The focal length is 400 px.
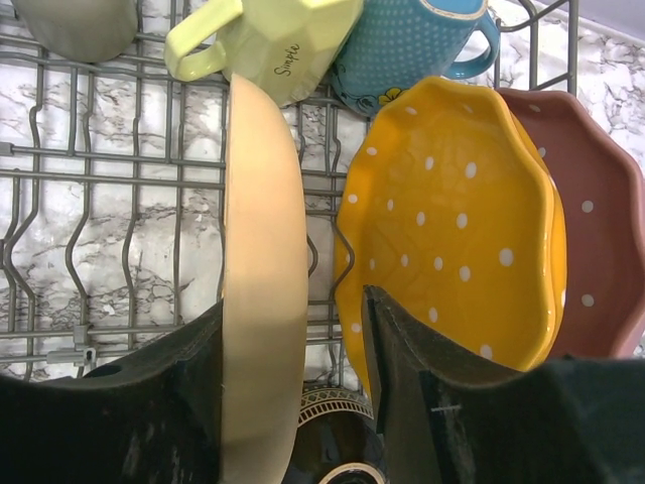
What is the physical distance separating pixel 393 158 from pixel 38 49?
241 millimetres

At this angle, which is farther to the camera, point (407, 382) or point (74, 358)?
point (74, 358)

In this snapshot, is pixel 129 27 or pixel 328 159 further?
pixel 328 159

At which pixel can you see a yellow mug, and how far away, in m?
(272,34), 0.208 m

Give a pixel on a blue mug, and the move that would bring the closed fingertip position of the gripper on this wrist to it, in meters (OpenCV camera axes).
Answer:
(413, 40), offset (0.057, -0.139, 0.081)

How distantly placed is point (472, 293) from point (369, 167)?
0.428 feet

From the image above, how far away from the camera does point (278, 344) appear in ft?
0.327

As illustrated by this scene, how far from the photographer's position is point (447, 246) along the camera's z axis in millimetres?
209

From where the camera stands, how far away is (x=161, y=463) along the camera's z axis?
0.069 metres

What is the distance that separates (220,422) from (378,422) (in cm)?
4.8

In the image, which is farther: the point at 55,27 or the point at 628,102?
the point at 628,102

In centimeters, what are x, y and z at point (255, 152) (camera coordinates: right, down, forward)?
(-1.8, -2.4, 10.4)

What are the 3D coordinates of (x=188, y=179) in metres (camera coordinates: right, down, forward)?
(-0.098, -0.047, 0.284)

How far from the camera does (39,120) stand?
25.4 centimetres

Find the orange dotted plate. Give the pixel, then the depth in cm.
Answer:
[454, 222], 20.5 cm

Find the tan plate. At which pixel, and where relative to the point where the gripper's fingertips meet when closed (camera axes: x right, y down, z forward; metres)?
(265, 282), offset (-0.009, -0.010, -0.052)

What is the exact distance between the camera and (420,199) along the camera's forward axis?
235 mm

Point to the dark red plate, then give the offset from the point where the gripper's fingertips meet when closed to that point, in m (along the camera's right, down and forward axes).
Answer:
(600, 231), offset (0.133, -0.026, 0.032)

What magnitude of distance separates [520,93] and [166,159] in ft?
0.742

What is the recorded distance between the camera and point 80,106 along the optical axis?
0.857 feet

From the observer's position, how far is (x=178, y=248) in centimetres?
28.1

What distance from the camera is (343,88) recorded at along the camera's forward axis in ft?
0.966
